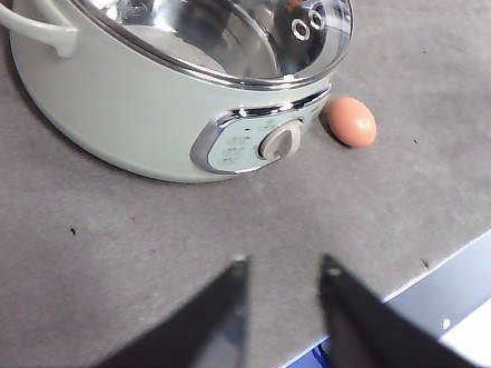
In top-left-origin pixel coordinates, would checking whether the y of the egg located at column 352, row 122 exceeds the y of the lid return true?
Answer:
yes
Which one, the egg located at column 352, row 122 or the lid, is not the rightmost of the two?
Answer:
the lid
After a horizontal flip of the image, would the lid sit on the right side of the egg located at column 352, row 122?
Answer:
yes
